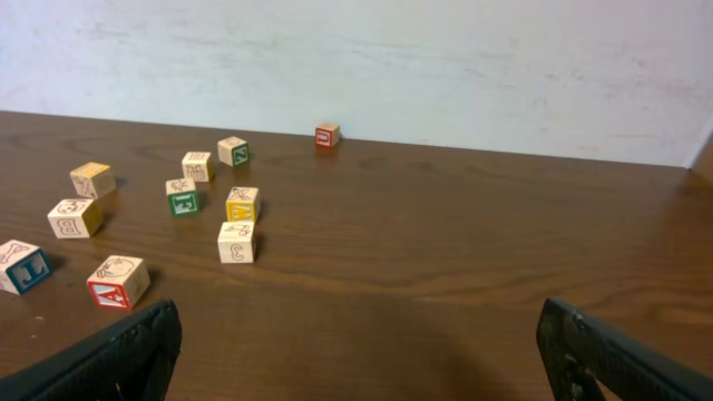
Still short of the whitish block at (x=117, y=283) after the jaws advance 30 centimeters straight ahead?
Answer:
no
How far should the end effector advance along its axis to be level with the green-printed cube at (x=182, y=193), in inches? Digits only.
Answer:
11.2
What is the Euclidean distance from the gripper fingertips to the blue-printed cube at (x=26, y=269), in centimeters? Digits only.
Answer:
33.8
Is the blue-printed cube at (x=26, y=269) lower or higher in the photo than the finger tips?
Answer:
higher
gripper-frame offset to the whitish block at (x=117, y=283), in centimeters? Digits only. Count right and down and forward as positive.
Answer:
[-18.1, 10.2, 15.0]
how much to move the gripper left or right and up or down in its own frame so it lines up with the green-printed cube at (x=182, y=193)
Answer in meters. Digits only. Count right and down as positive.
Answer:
[-0.187, 0.085]
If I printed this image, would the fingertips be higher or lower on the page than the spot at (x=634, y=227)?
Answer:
lower
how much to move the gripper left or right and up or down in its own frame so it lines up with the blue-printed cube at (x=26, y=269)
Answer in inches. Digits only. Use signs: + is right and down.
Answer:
[-10.7, 4.1]
